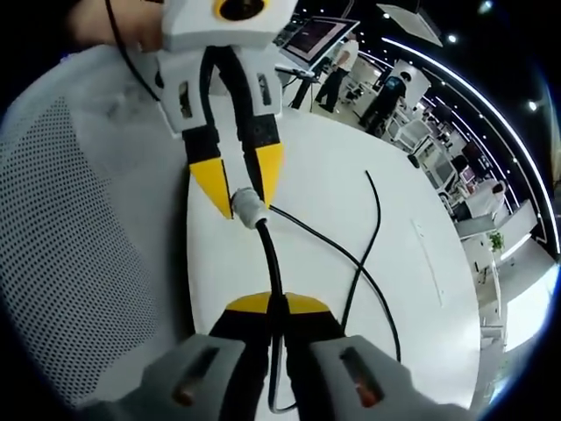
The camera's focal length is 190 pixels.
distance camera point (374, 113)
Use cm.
~277.1 centimeters

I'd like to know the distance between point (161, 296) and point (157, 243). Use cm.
~6.8 centimeters

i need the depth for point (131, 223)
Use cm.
~19.0 centimeters

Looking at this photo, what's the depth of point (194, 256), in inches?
~8.1 inches

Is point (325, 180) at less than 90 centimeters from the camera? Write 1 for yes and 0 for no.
1

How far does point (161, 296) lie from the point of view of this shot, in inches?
~6.5 inches

